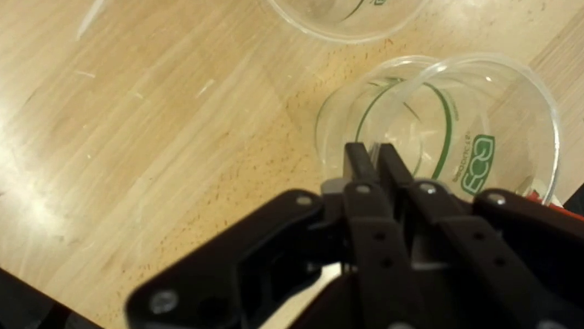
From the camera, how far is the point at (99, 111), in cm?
27.7 centimetres
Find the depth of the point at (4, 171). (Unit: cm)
27.8 centimetres
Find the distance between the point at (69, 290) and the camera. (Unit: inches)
12.0 inches
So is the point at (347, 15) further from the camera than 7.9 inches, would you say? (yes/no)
yes
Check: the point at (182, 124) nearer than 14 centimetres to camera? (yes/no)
no
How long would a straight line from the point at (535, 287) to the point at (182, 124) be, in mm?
251 millimetres
